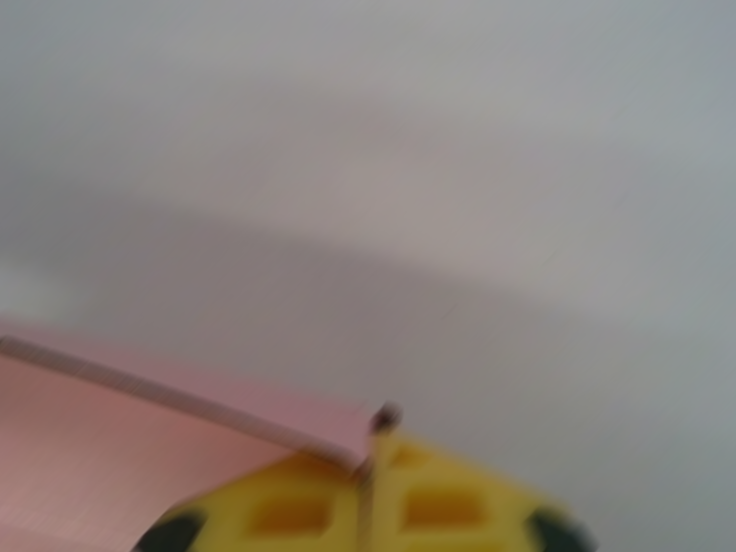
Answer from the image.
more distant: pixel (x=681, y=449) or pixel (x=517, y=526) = pixel (x=681, y=449)
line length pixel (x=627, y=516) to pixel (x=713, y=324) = 9.5 cm
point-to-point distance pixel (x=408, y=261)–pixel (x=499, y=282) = 4.3 cm
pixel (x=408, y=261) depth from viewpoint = 23.5 cm
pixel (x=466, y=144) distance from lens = 26.5 cm
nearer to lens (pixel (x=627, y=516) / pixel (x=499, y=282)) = pixel (x=627, y=516)
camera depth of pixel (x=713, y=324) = 22.5 cm
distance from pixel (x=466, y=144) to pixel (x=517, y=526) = 22.9 cm
